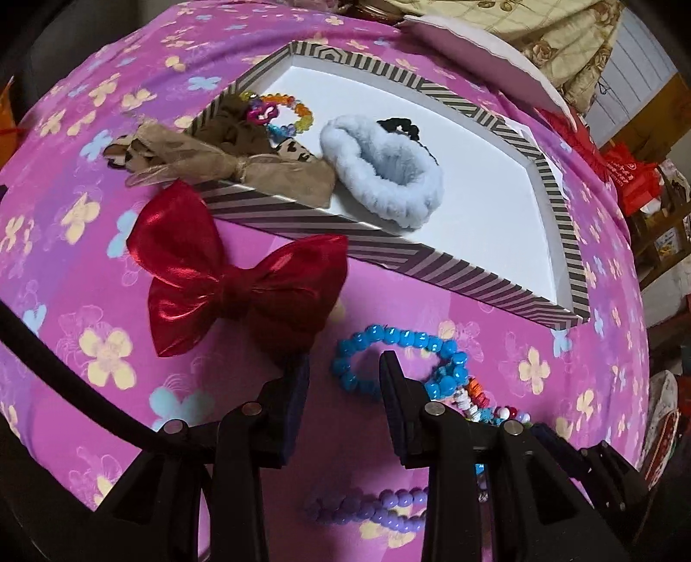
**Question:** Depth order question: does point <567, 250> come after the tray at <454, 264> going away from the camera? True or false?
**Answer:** True

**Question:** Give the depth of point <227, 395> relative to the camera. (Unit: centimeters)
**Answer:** I'd say 11.4 centimeters.

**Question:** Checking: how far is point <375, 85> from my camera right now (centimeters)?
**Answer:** 23.1 centimeters.

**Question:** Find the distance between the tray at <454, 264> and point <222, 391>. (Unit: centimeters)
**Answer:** Somewhere around 13.6 centimeters.

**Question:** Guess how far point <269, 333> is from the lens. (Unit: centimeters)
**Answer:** Somewhere near 12.0 centimeters.

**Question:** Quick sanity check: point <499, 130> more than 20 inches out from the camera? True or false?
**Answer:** False

